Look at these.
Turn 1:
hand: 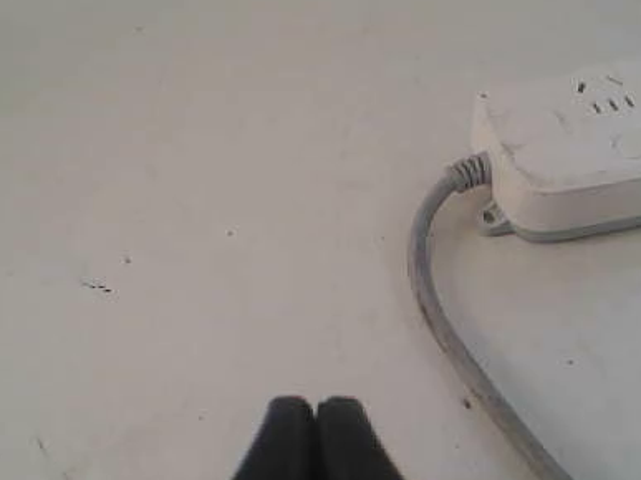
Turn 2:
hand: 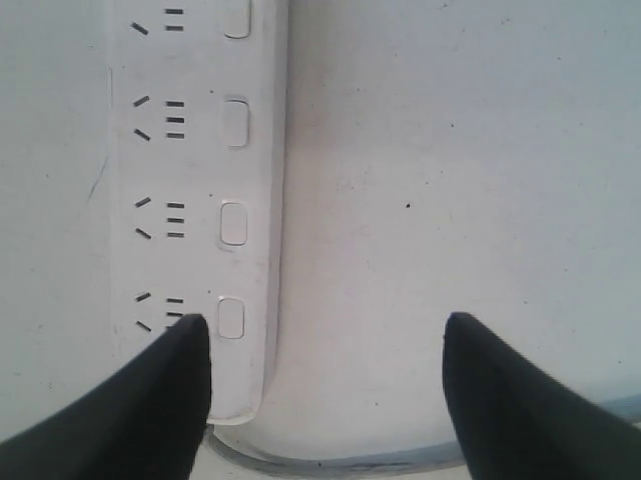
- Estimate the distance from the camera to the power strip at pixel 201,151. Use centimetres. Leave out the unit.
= 21.1
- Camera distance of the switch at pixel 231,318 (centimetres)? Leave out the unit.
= 21.8
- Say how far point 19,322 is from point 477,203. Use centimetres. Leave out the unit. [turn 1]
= 18.0
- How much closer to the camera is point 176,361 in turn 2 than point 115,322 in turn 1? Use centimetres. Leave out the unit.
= 20.0
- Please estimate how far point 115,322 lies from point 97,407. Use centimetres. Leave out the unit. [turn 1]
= 3.7
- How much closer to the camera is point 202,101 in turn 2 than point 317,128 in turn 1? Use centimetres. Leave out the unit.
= 15.9
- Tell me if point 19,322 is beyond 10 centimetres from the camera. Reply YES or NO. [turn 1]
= YES
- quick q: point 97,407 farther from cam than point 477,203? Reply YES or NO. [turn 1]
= NO
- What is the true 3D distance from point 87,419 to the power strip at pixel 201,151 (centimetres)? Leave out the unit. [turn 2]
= 14.9
